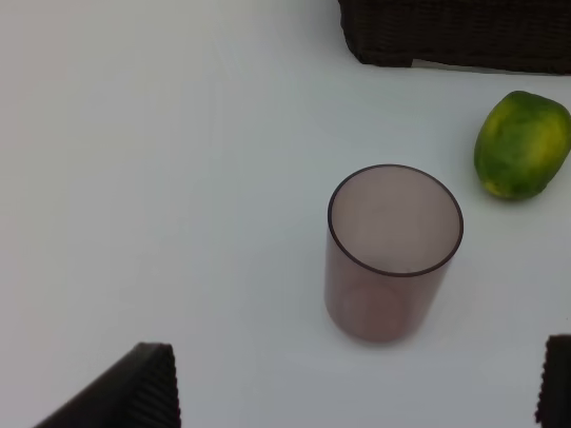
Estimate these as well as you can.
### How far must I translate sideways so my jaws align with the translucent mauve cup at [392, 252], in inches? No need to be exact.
right by 1

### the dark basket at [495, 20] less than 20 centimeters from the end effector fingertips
No.

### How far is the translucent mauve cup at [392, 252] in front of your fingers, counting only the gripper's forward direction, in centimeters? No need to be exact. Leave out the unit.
24

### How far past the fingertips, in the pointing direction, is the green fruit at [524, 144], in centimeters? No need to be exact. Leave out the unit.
31

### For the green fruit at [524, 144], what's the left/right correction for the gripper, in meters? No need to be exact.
right by 0.12

